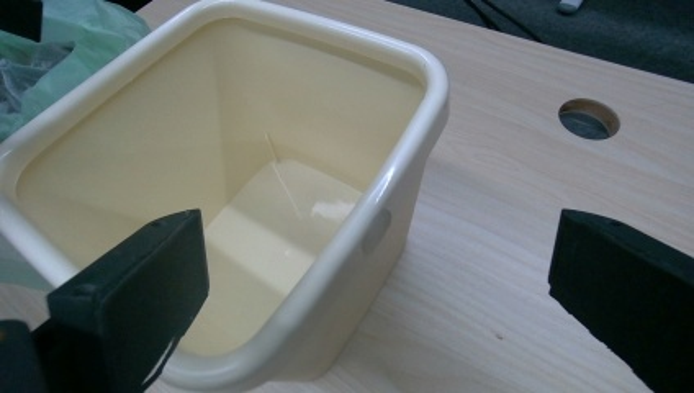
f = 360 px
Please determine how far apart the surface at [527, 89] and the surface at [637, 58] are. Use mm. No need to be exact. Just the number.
1276

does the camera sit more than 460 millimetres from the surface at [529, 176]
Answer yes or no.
No

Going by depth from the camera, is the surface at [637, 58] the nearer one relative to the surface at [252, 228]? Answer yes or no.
No

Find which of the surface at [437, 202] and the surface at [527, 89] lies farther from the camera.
surface at [527, 89]

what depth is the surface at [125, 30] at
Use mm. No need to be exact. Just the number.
252

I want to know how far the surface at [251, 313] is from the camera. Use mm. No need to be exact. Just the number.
252

